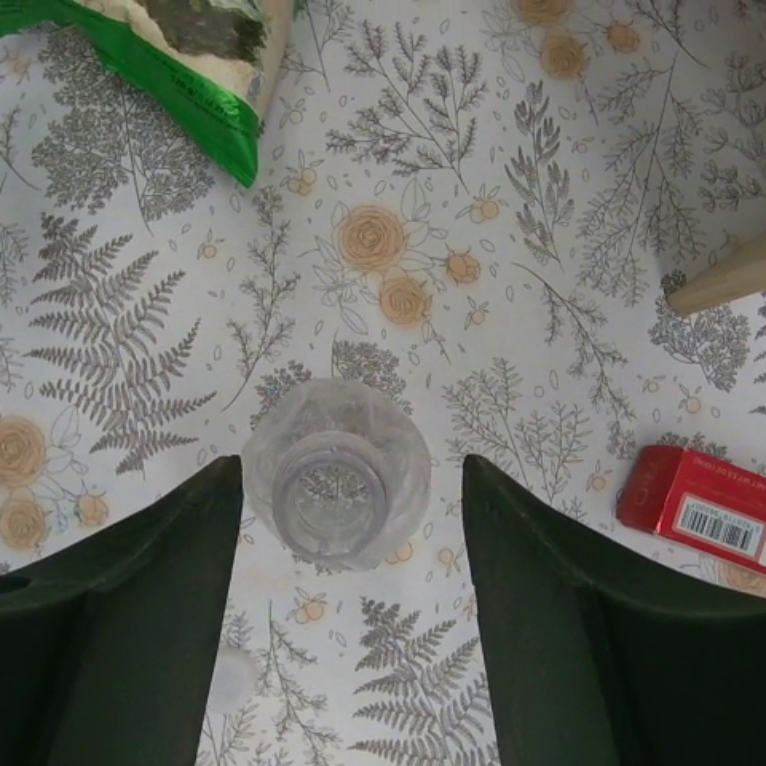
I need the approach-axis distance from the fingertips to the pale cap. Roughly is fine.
19 millimeters forward.
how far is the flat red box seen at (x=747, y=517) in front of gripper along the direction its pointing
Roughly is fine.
Roughly 73 millimeters.
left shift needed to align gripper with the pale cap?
yes
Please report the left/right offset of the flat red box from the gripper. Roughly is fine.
It's 200 millimeters to the right.
